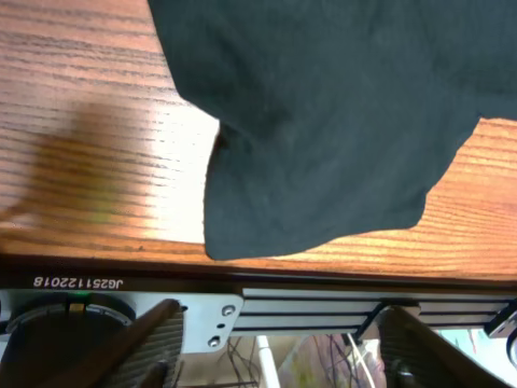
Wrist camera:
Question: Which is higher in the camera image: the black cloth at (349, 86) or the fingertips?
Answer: The black cloth at (349, 86).

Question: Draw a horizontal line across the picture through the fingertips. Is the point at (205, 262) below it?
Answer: No.

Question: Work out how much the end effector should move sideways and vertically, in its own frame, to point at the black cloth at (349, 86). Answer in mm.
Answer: 35 millimetres right and 42 millimetres up.

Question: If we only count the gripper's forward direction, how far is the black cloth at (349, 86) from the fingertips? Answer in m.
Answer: 0.123 metres.

